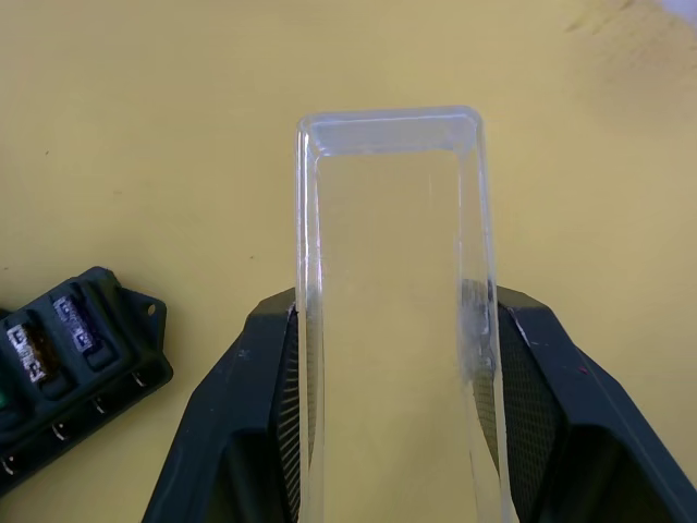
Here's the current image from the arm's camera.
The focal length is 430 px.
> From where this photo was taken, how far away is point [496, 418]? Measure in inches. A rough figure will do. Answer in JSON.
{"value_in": 3}
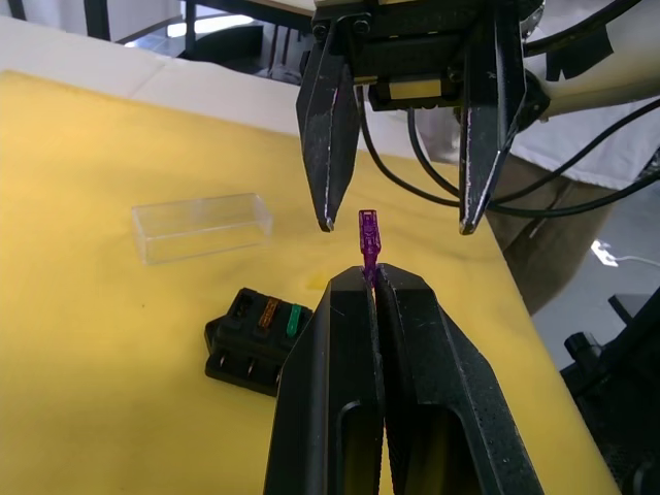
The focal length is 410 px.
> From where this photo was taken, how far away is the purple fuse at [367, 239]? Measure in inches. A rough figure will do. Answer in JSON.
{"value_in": 4}
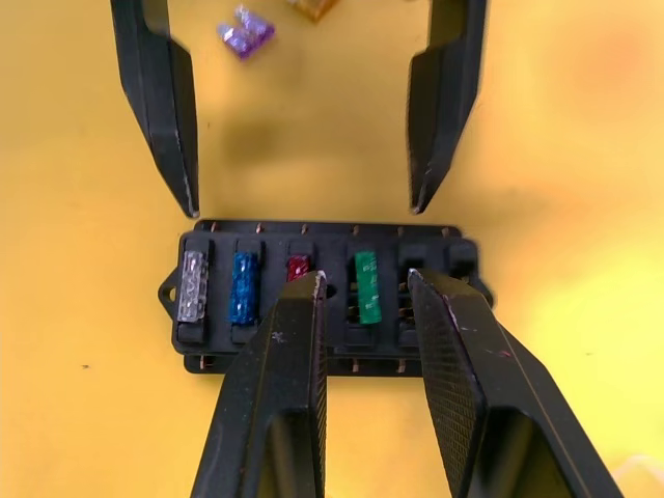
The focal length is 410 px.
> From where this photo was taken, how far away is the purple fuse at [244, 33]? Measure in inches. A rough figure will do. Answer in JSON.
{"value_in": 6}
